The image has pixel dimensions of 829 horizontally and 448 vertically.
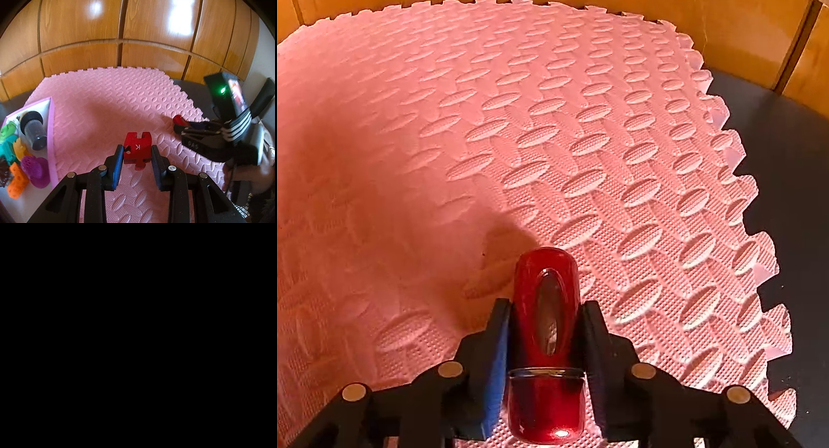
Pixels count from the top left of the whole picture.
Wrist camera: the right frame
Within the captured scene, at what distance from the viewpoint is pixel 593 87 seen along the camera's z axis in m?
0.225

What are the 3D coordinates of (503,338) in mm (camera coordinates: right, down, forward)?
(-15, 37, 97)

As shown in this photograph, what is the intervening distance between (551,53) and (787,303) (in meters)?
0.259

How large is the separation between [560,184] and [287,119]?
0.796ft

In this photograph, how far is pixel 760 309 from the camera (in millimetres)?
137

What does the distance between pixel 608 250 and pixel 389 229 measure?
11.0 cm

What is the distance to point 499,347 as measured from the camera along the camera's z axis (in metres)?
0.091

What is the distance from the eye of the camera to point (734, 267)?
0.150 m

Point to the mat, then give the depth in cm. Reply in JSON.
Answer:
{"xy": [553, 153], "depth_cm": 18.3}

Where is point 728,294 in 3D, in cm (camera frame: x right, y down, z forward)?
(8.9, 3.6, 14.2)

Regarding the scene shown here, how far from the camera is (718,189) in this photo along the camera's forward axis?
0.180m

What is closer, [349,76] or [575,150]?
[575,150]

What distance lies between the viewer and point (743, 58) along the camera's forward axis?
1.142ft

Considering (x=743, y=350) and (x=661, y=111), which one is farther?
(x=661, y=111)

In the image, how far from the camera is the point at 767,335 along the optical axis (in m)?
0.130

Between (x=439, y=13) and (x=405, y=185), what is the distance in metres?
0.274

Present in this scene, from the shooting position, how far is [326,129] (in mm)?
188

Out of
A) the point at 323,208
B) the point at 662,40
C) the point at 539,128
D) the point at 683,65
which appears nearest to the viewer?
the point at 323,208
